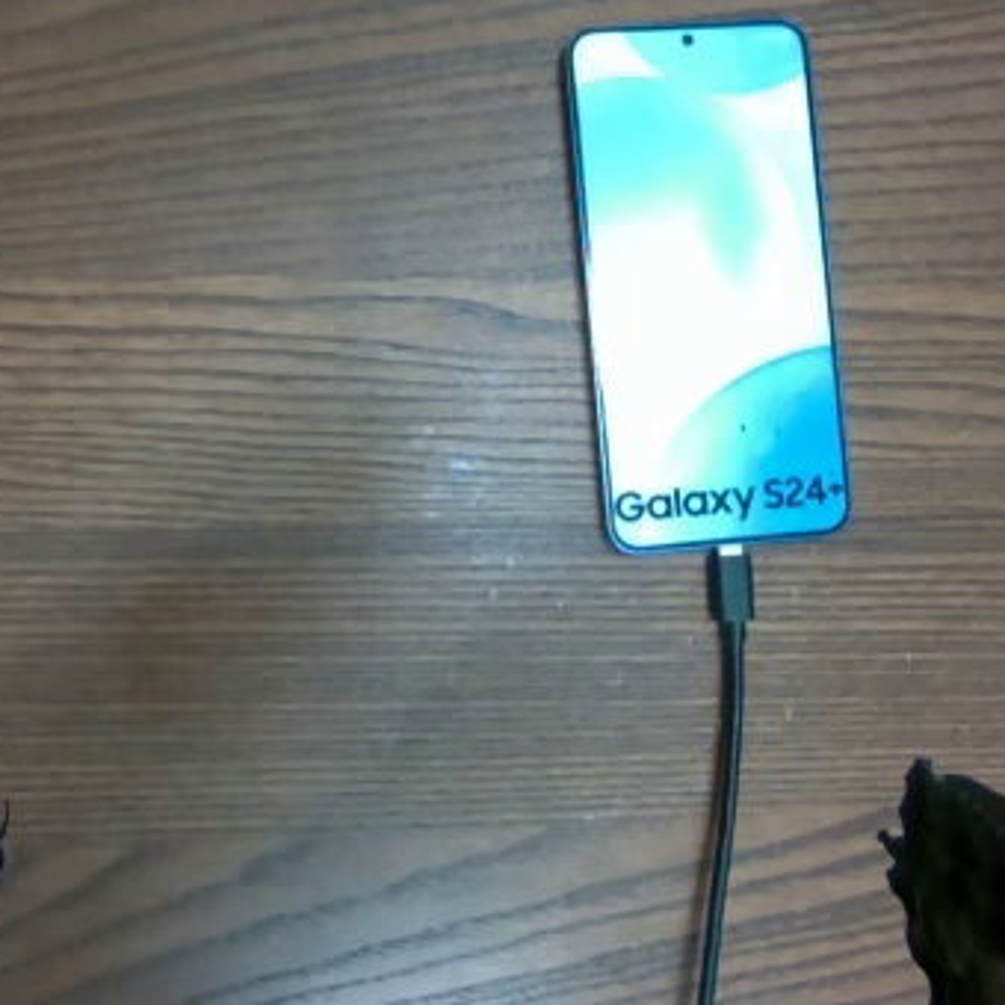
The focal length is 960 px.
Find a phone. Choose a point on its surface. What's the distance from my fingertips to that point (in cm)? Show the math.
Where the fingertips would meet: at (444, 814), depth: about 9.5 cm
Phone: at (693, 101), depth: about 28.9 cm
Ahead = object depth - fingertip depth = 28.9 - 9.5 = 19.4 cm
Right of the fingertips: about 7.3 cm
Down from the fingertips: about -14.6 cm
Distance = sqrt(ahead^2 + right^2 + down^2) = sqrt(19.4^2 + 7.3^2 + (-14.6)^2) = 25.4 cm
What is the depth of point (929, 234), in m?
0.303
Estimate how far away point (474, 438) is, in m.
0.289
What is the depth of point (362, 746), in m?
0.285
